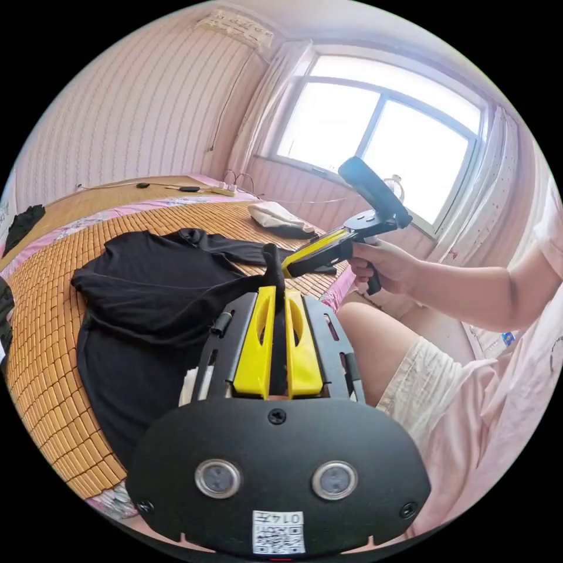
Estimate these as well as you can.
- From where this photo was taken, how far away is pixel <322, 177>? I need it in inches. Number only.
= 56.9
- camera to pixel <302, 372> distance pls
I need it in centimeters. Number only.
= 6.6
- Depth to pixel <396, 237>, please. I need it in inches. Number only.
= 50.2
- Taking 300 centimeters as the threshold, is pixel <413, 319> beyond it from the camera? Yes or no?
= No
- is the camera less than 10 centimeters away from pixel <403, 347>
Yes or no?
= No
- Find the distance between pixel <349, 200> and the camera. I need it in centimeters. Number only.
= 139.4
